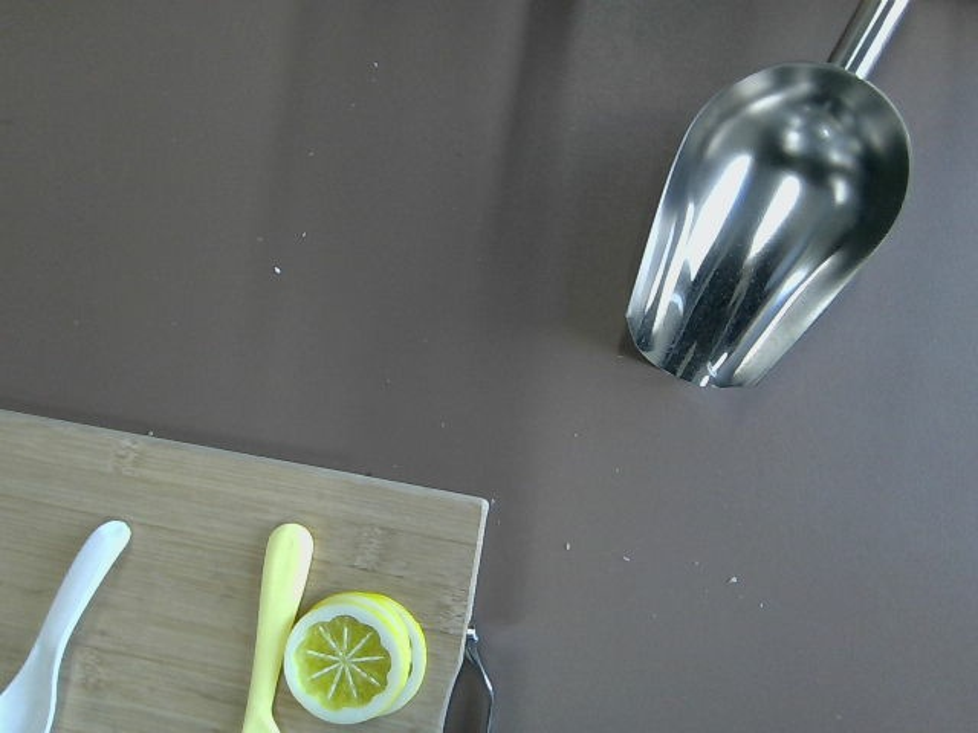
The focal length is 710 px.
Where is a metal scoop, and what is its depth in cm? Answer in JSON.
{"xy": [786, 187], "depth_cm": 32.1}
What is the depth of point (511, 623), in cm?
35.4
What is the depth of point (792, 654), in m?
0.34
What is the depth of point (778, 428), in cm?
34.3
